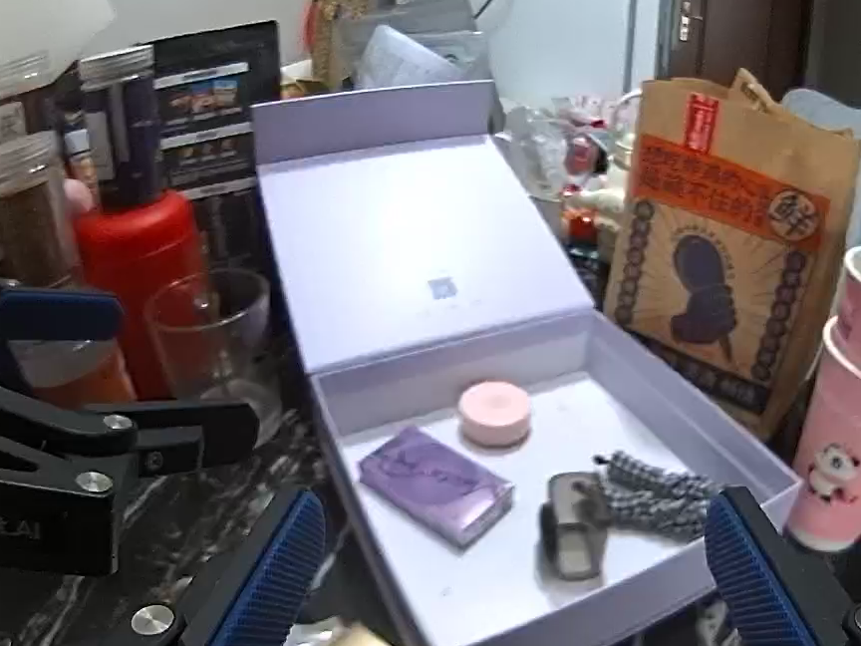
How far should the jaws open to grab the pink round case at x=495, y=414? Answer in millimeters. The pink round case at x=495, y=414: about 49 mm.
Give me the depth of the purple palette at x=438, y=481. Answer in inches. The camera is 14 in from the purple palette at x=438, y=481.
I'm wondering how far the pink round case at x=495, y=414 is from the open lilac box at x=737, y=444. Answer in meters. ~0.16 m
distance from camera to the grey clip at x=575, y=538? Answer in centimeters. The grey clip at x=575, y=538 sits about 30 cm away.
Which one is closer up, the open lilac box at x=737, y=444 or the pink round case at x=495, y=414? That's the open lilac box.
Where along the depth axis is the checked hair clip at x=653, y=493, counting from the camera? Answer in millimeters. It's about 368 mm away.
